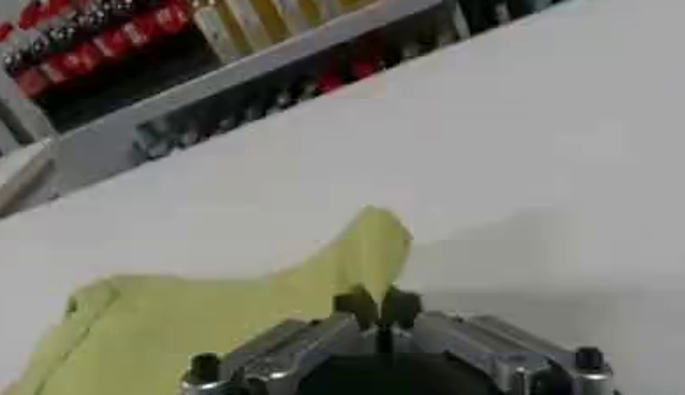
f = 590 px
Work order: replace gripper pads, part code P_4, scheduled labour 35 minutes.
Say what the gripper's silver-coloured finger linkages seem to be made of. Metal
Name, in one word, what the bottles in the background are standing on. Shelf
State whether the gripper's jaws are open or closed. Closed, or nearly so
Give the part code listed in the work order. The part code listed is P_4.
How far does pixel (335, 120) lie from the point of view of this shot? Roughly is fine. 475 millimeters
